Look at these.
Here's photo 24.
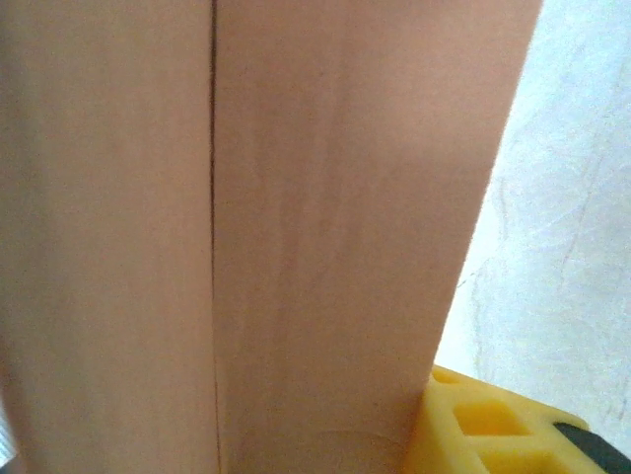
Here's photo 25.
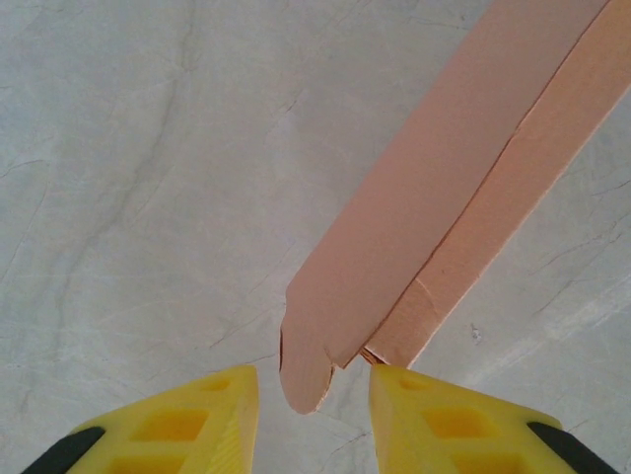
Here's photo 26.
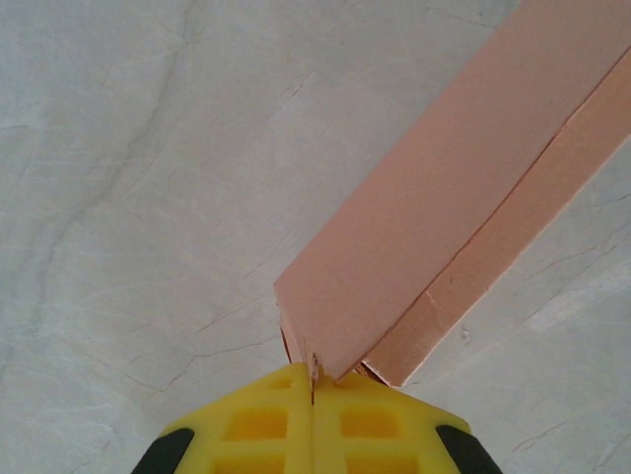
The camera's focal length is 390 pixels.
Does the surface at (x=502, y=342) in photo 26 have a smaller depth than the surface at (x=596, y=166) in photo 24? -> no
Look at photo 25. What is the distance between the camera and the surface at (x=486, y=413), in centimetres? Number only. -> 6.7
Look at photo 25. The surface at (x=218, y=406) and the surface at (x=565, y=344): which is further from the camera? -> surface at (x=565, y=344)
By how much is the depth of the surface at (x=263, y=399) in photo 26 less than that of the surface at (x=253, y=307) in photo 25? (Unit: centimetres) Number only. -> 16.7
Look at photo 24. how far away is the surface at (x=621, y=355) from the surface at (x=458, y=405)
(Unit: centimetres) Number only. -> 11.8
